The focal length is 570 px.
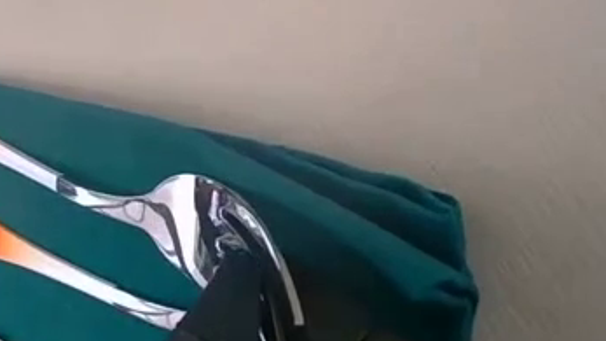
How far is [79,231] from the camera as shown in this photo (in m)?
0.152

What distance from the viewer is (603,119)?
0.097 metres

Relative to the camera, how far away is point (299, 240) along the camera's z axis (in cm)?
12.0

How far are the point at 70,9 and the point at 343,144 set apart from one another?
8.9cm

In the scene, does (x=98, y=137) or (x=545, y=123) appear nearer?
(x=545, y=123)

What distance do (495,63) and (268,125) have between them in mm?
47

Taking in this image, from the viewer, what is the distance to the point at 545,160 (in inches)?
4.00

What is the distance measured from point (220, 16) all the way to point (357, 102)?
0.038 metres

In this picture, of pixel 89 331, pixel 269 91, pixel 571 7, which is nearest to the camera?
pixel 571 7

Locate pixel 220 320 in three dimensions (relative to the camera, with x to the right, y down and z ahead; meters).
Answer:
(-0.011, 0.020, 0.074)

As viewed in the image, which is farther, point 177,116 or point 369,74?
point 177,116

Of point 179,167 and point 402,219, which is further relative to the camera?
point 179,167

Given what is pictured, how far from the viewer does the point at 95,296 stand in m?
0.153

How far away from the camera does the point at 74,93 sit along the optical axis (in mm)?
156

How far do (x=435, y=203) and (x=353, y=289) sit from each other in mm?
23

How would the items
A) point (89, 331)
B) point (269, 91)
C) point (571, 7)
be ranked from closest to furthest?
point (571, 7), point (269, 91), point (89, 331)

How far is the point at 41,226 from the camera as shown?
160mm

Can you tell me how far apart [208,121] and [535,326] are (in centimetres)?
7.9

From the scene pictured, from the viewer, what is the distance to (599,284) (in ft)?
0.331

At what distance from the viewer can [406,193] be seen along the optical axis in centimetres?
11.2

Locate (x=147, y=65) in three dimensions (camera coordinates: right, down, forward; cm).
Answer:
(-4.0, -2.7, 14.1)

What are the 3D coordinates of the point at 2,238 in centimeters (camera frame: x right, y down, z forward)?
(-9.8, 2.2, 17.0)
